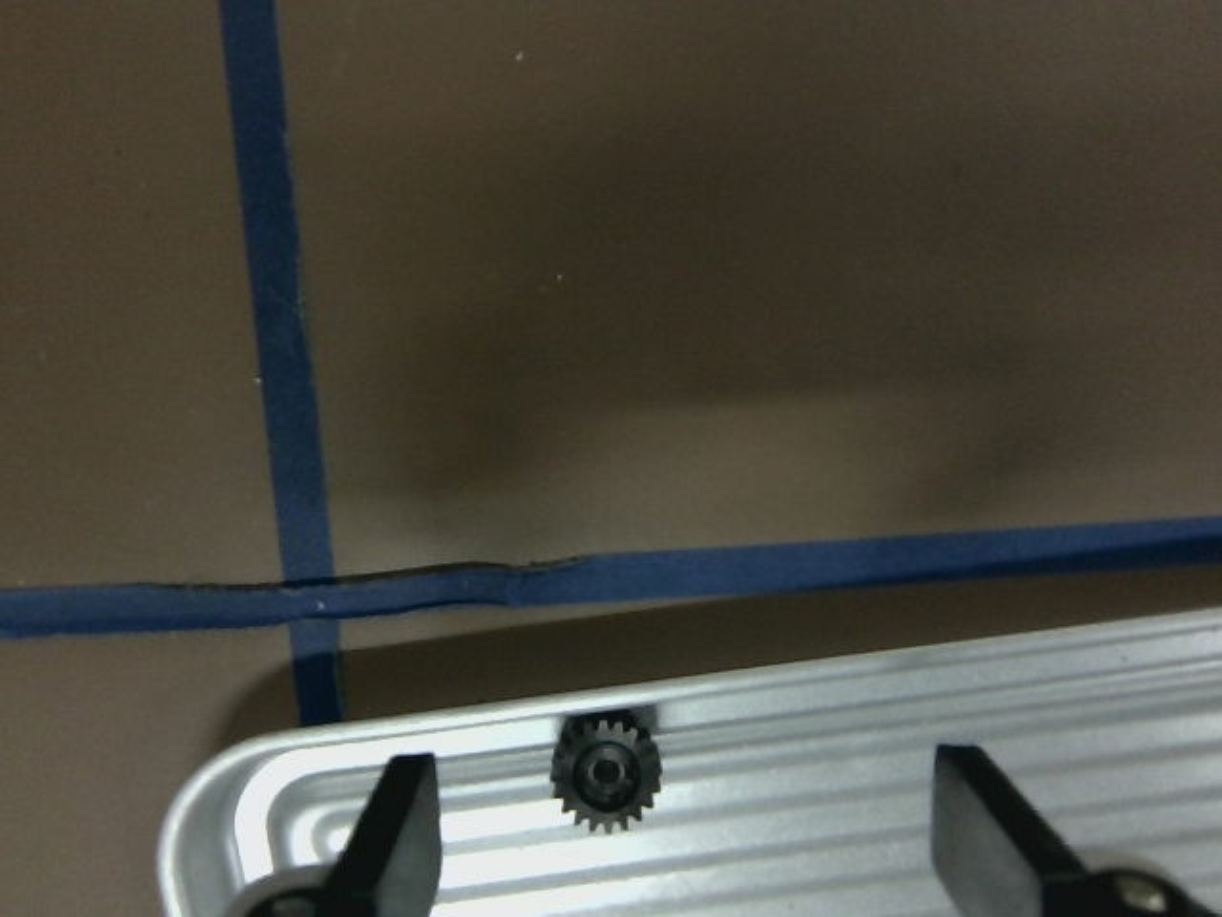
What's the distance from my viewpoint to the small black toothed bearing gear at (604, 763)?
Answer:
186 mm
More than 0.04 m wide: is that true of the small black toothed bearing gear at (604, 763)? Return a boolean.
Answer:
False
